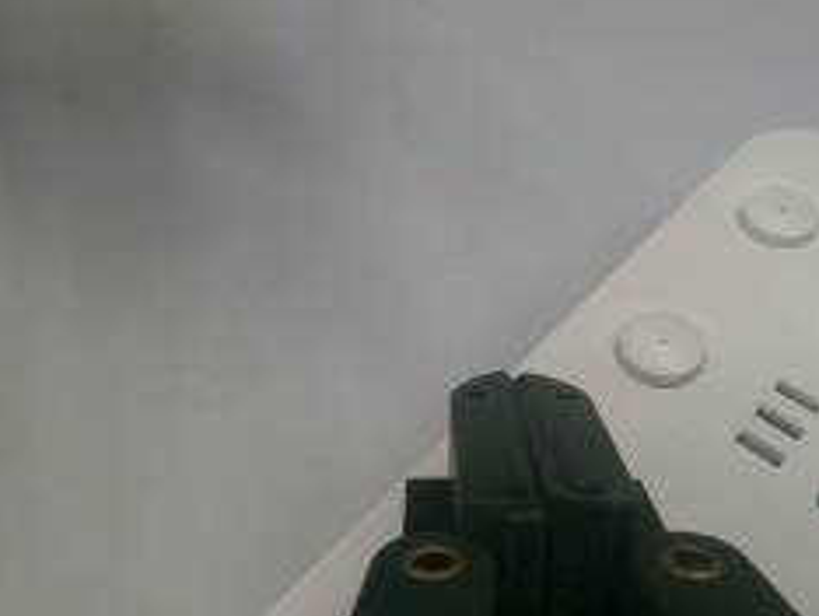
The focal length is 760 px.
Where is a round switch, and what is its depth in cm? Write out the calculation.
Location: (659, 341)
Endpoints: (617, 350), (705, 350)
Size in pixels = 705 − 617 = 88 px
True size ≈ 1.5 cm
Distance from the camera = focal length × true size ÷ size in pixels = 760 × 1.5 ÷ 88 = 13.0 cm
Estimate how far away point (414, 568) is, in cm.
7.0
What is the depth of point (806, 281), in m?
0.14
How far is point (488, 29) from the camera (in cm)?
24.8
